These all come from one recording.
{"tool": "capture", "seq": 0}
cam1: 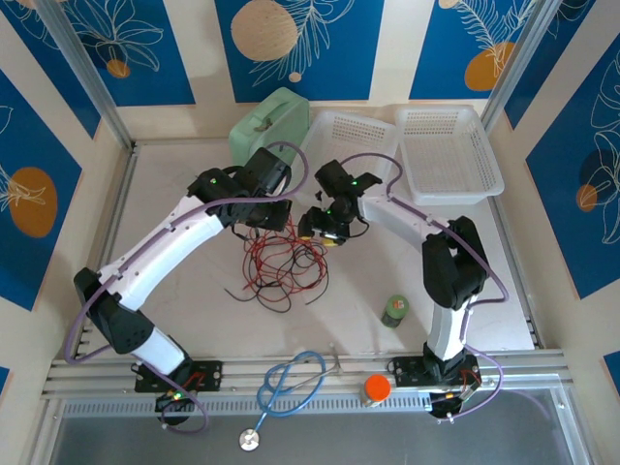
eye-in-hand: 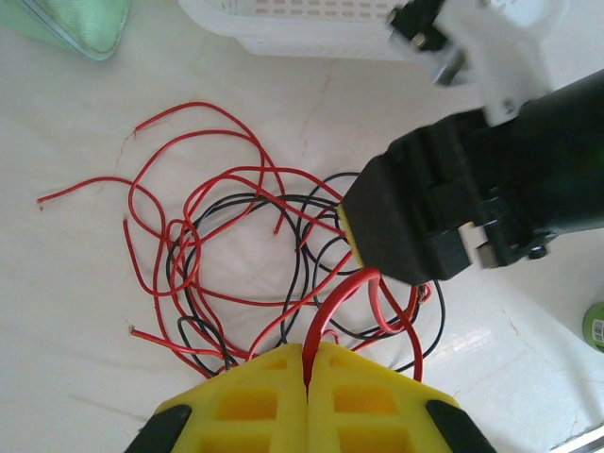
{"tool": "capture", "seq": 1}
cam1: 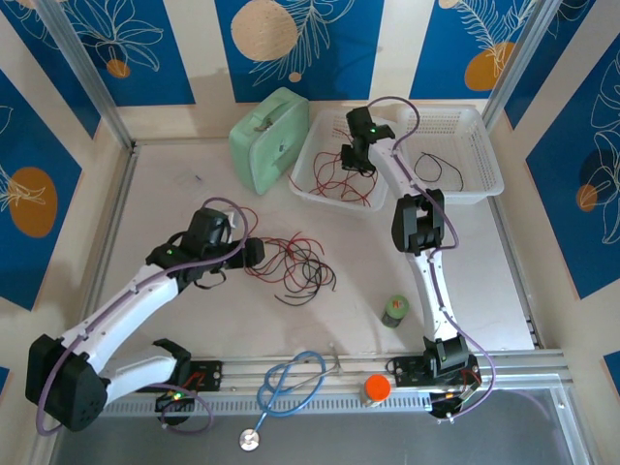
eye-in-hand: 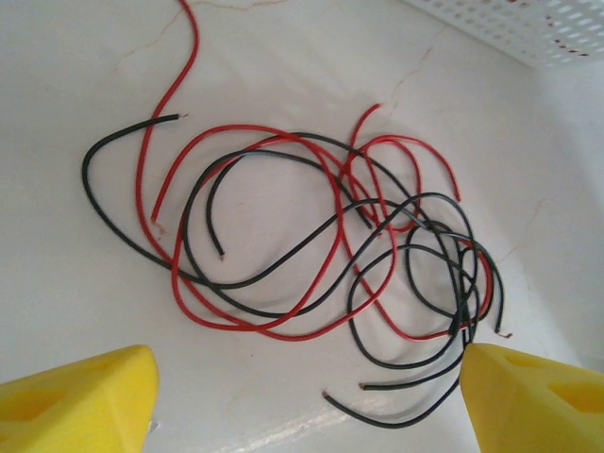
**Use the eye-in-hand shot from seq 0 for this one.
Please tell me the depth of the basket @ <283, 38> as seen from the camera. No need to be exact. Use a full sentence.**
From where the picture was taken, the basket @ <283, 38> is about 24 cm away.

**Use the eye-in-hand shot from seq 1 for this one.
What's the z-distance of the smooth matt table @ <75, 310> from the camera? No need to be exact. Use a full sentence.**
The distance from the camera to the smooth matt table @ <75, 310> is 19 cm.

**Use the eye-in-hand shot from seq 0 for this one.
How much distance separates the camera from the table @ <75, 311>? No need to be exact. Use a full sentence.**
The distance from the camera to the table @ <75, 311> is 31 cm.

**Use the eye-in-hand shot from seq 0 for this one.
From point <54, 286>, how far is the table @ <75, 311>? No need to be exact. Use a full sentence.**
In the real scene, point <54, 286> and the table @ <75, 311> are separated by 3 cm, point to point.

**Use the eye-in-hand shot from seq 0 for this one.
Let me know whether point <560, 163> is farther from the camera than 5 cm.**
Yep.

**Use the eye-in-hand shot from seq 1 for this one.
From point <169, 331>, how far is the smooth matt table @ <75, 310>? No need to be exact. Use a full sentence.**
From point <169, 331> to the smooth matt table @ <75, 310> it is 5 cm.

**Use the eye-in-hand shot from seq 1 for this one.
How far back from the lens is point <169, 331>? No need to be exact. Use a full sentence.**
The depth of point <169, 331> is 20 cm.

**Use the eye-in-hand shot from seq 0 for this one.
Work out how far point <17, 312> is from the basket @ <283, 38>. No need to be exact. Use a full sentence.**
The actual distance between point <17, 312> and the basket @ <283, 38> is close to 31 cm.

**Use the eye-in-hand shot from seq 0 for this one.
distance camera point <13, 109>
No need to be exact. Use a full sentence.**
The scene depth at point <13, 109> is 32 cm.

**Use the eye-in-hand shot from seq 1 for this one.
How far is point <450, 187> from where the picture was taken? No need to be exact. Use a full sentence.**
By my estimate, point <450, 187> is 29 cm from the camera.

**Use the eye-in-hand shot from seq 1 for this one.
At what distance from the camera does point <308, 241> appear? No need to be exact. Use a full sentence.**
The camera sees point <308, 241> at a depth of 23 cm.

